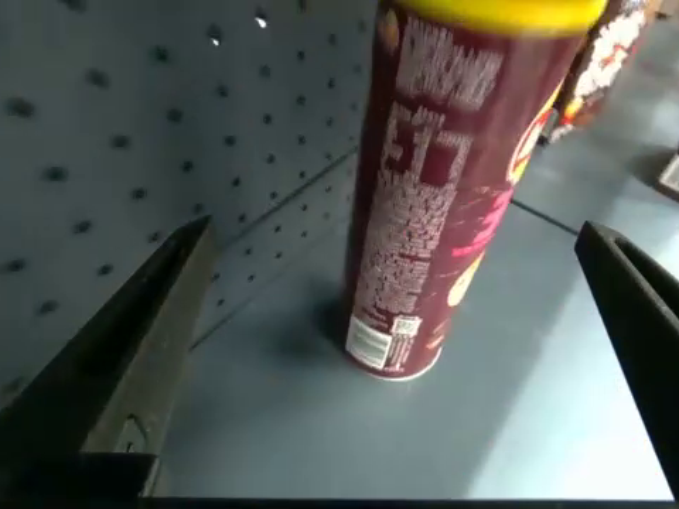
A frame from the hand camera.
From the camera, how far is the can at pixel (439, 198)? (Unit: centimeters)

It's roughly 16.4 cm from the lens.

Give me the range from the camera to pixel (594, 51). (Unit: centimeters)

Somewhere near 35.2 cm.

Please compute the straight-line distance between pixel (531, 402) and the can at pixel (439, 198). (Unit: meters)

It's about 0.157 m.

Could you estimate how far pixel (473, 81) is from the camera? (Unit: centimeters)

Estimated at 13.3 cm.

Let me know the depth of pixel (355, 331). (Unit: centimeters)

Roughly 24.1 cm from the viewpoint.

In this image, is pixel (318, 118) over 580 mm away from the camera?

no

